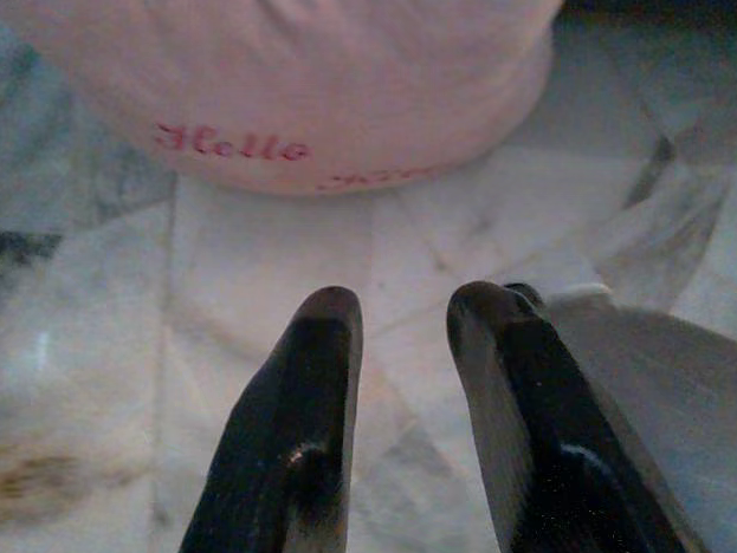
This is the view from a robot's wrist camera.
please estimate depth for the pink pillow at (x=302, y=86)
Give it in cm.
The camera is 35.1 centimeters from the pink pillow at (x=302, y=86).

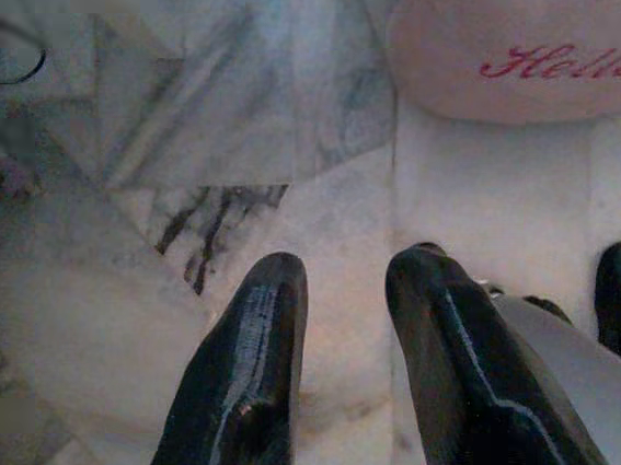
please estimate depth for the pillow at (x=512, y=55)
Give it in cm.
The camera is 40.6 centimeters from the pillow at (x=512, y=55).

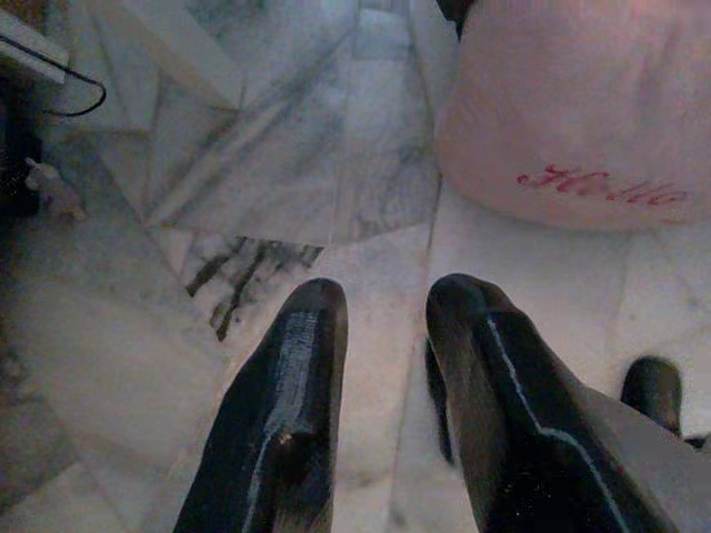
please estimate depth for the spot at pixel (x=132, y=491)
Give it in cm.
The camera is 68.7 centimeters from the spot at pixel (x=132, y=491).

